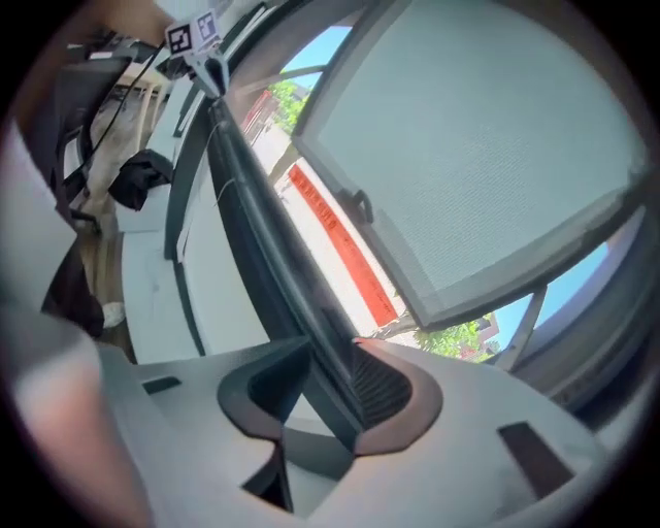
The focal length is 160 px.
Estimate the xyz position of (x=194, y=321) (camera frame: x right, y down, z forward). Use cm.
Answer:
(-71.0, 31.5, 62.5)

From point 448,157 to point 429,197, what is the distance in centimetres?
9.7

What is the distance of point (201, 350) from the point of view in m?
0.580

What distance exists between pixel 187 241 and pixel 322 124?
2.632ft

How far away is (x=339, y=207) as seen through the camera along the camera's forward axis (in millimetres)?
435

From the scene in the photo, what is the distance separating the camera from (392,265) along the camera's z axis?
0.391 meters

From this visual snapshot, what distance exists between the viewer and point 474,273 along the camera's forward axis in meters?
0.266

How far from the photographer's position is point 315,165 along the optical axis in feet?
1.567

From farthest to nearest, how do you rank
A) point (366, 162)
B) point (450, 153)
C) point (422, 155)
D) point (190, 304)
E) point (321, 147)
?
point (190, 304) > point (321, 147) > point (366, 162) > point (422, 155) > point (450, 153)

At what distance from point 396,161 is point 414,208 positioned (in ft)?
0.408

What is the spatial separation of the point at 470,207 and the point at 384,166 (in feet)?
0.736

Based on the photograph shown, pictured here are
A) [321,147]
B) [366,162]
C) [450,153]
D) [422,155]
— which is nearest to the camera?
[450,153]

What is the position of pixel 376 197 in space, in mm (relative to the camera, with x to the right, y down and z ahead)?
(121, -168, 389)

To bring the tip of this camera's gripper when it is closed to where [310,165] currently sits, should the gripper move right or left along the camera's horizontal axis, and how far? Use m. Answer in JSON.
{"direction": "left", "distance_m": 0.062}

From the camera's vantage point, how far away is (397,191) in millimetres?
347

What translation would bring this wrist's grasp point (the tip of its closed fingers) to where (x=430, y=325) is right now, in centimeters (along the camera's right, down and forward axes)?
(25.7, 11.0, 23.2)

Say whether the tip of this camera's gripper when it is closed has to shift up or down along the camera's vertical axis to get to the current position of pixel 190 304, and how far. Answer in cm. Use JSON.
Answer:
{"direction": "down", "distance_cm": 18.0}

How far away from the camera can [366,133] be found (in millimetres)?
349

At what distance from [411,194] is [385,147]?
139 millimetres

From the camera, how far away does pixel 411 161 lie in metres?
0.299

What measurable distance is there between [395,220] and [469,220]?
0.562ft

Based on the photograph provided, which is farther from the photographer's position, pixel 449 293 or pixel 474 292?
pixel 449 293

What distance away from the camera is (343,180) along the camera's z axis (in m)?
0.447

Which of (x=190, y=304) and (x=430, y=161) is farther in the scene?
(x=190, y=304)

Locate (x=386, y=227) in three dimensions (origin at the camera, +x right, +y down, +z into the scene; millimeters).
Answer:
(145, -88, 395)

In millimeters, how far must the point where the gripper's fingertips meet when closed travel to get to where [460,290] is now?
356

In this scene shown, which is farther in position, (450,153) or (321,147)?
(321,147)
